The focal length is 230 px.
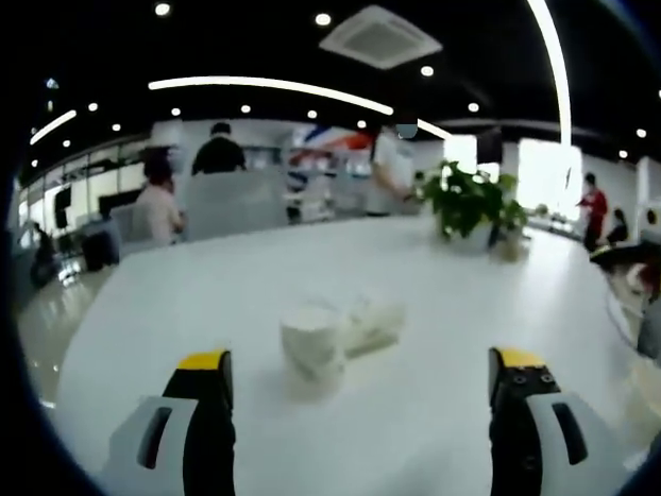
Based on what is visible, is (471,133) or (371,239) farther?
(471,133)

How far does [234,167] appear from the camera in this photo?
78.68 inches

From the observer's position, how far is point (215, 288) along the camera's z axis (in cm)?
41.1

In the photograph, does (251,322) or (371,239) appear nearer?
(251,322)

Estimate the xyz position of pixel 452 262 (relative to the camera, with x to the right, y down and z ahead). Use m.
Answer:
(0.333, 0.039, 0.559)

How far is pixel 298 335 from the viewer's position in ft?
0.57

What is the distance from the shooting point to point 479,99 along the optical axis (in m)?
2.86

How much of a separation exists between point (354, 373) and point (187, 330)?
0.25 m

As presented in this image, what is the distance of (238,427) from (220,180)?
2.969 ft

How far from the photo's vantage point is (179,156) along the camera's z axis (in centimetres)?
214.2

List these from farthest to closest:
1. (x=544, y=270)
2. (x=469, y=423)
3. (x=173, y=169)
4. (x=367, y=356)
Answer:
(x=173, y=169), (x=544, y=270), (x=367, y=356), (x=469, y=423)

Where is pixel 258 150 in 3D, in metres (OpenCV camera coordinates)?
(-1.608, -2.129, 4.473)

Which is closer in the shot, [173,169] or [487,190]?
[487,190]

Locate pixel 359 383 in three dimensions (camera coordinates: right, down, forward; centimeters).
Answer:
(2.8, 14.2, 20.5)

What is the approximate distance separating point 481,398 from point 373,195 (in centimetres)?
142.0

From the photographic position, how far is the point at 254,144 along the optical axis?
4.42 m

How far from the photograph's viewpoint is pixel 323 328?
173mm

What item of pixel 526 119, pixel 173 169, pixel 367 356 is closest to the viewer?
pixel 367 356

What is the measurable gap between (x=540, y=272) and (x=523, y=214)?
0.657 ft

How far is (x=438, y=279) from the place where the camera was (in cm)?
45.2

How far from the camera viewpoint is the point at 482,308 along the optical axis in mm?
328

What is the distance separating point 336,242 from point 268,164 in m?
4.55

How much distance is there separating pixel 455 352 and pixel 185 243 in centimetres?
88.7
